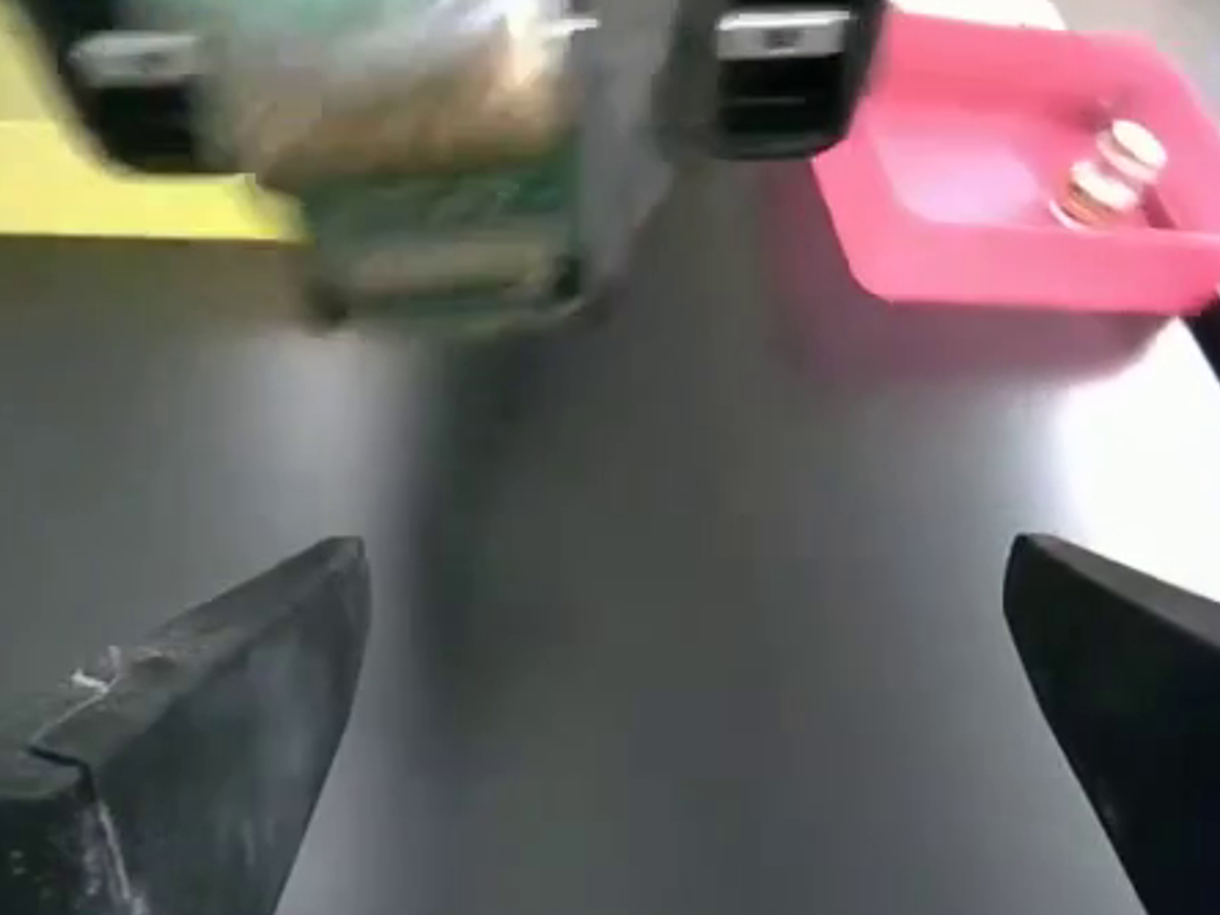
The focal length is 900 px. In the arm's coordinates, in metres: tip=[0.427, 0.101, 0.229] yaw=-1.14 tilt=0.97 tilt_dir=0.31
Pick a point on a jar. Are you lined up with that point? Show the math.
Jar: pixel (438, 133)
Going straight down, the gripper lands at: (526, 880)
Error right in the image: about -0.040 m
Error up in the image: about 0.052 m
Image right, in the arm's axes = (cos(yaw), sin(yaw)) = (cos(-1.14), sin(-1.14)) = (0.418, -0.909)
Image up, in the arm's axes = (-sin(yaw), cos(yaw)) = (0.909, 0.418)
Move = error right * image right + error up * image up = -0.040 * (0.418, -0.909) + 0.052 * (0.909, 0.418) = (0.031, 0.058) m
Goal = tip + move = (0.427, 0.101) + (0.031, 0.058) = (0.458, 0.159) m
Length of the move = sqrt(0.031^2 + 0.058^2) = 0.066 m
Lined up (within 0.02 m)? 0.066 >= 0.02, so no
